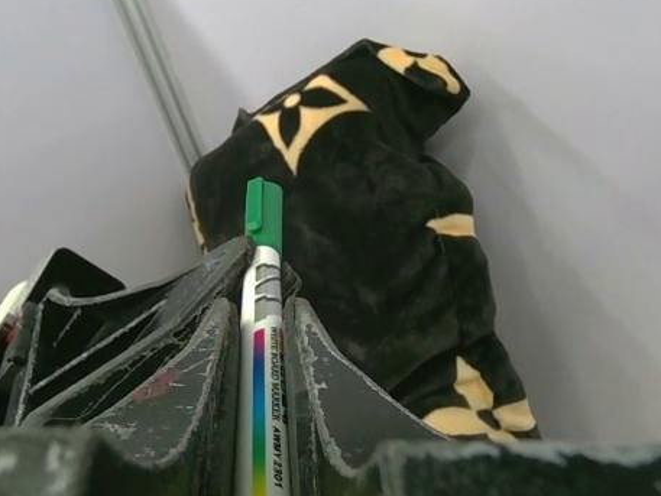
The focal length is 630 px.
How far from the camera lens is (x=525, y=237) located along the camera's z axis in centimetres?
73.0

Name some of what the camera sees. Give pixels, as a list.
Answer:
- marker [261, 373]

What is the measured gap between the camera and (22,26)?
729 mm

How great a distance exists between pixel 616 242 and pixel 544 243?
0.075m

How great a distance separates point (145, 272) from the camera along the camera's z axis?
0.837 m

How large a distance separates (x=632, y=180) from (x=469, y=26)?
9.02 inches

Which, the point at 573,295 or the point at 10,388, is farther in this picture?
the point at 573,295

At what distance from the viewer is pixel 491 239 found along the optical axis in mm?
756

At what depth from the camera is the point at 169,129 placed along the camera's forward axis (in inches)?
34.93

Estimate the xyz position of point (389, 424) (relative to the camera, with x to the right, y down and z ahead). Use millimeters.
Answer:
(7, 22, 80)

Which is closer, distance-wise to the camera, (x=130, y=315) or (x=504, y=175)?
(x=130, y=315)

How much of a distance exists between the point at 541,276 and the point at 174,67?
23.97 inches

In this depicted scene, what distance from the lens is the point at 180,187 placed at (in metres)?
0.895

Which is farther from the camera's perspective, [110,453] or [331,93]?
[331,93]

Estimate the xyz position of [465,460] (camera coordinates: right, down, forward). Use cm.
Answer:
(0.7, 1.1, 3.4)

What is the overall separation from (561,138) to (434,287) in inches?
8.15

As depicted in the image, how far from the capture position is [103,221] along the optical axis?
2.608 ft

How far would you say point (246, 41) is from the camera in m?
0.848
